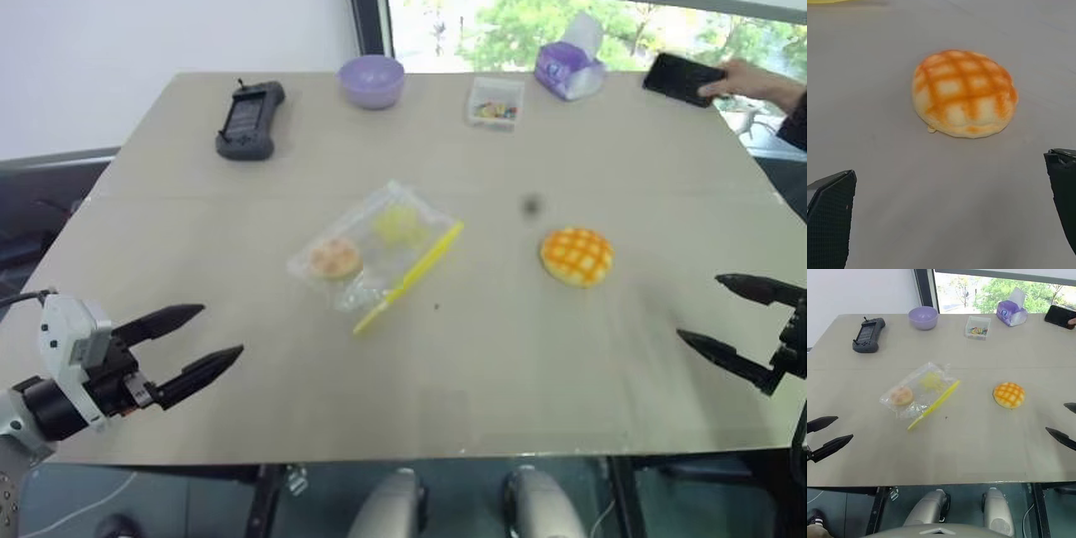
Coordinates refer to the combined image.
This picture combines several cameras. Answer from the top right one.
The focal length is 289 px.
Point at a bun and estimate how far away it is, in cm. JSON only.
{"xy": [965, 92], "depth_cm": 21.1}
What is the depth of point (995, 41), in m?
0.301
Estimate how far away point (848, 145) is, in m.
0.199
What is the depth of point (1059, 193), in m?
0.093
